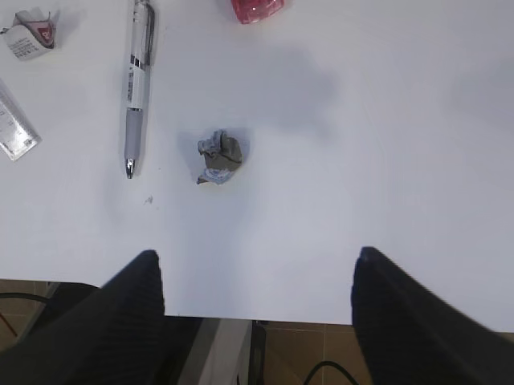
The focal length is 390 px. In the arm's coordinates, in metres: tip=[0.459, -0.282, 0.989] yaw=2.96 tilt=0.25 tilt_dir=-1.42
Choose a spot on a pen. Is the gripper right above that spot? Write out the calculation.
Pen: pixel (143, 22)
Where the gripper would land: (270, 162)
Offset right in the image ≈ -0.098 m
Offset up in the image ≈ 0.107 m
Image right, in the arm's axes = (cos(yaw), sin(yaw)) = (cos(2.96), sin(2.96)) = (-0.984, 0.181)
Image up, in the arm's axes = (-sin(yaw), cos(yaw)) = (-0.181, -0.984)
Move = offset right · image right + offset up · image up = -0.098 · (-0.984, 0.181) + 0.107 · (-0.181, -0.984) = (0.077, -0.123) m
Target = tip + move = (0.459, -0.282) + (0.077, -0.123) = (0.536, -0.405) m
Length of the move = √(0.077² + (-0.123)²) = 0.145 m
Lined up (within 0.02 m)? 0.145 ≥ 0.02, so no
